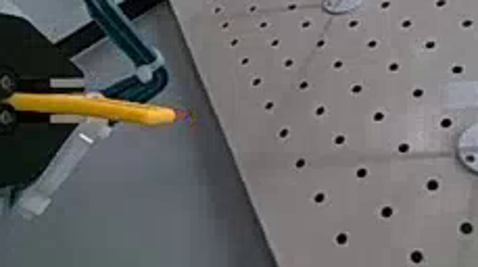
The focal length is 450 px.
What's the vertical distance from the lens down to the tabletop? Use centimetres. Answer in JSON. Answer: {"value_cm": 23.8}
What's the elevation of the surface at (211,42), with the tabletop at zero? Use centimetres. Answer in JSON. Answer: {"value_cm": 0.0}
